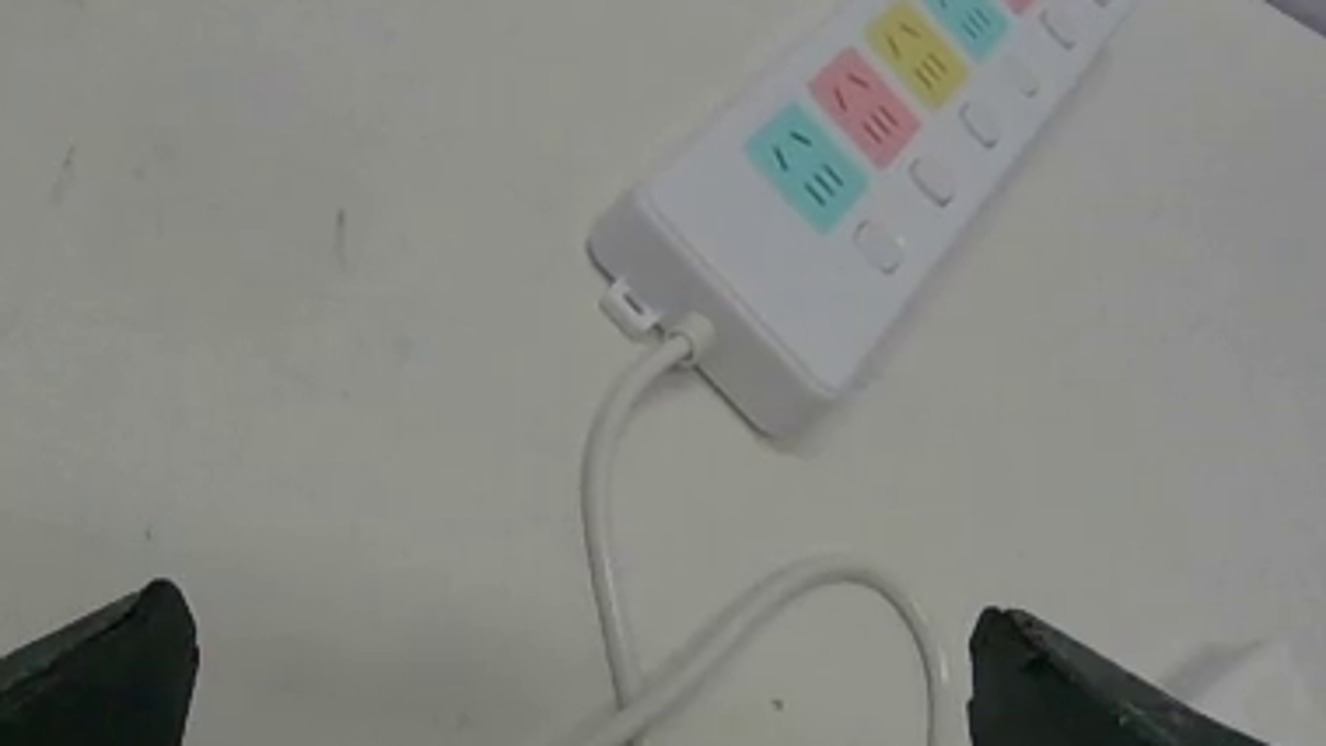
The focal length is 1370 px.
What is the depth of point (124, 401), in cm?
29.3
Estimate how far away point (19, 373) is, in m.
0.28
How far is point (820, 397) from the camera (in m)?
0.36
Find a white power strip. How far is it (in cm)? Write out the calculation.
Pixel: (823, 197)
Opposite edges: (788, 58), (958, 239)
Size in the image = √((958 - 788)² + (239 - 58)²) = 248 px
Real size ≈ 7.5 cm
Distance from the camera = focal length · real size / size in the image = 1370 · 7.5 / 248 = 41.4 cm
